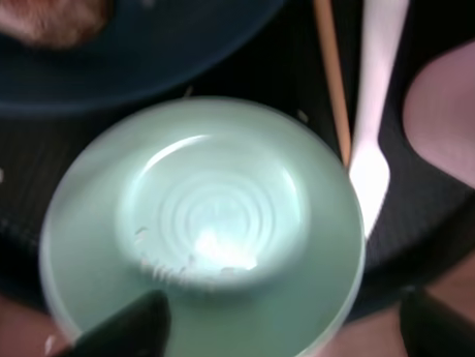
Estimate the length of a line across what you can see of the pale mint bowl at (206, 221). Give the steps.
Real size ~ 11.8 cm
Edge pixels: (41, 234), (361, 234)
Size in the image = 361 - 41 = 320 px
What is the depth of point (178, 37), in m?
0.15
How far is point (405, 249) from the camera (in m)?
0.20
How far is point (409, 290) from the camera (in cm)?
18.2
